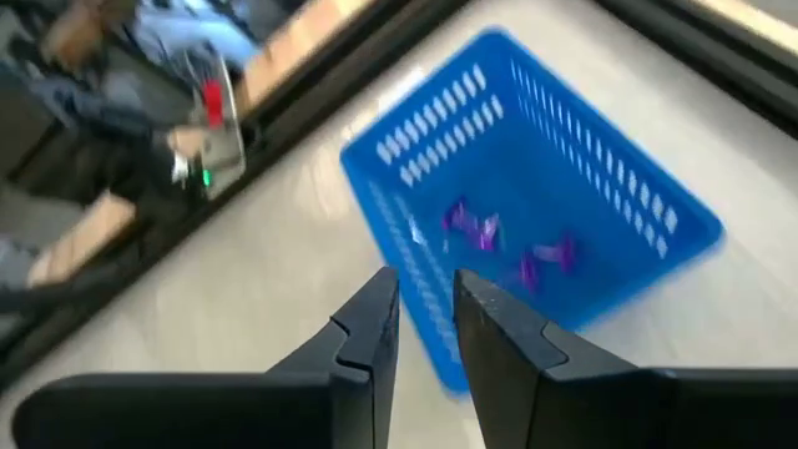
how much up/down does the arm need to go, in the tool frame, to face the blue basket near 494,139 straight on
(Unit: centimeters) Up 1.6cm.
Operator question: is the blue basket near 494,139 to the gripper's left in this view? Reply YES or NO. NO.
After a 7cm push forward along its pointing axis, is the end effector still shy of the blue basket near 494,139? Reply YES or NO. YES.
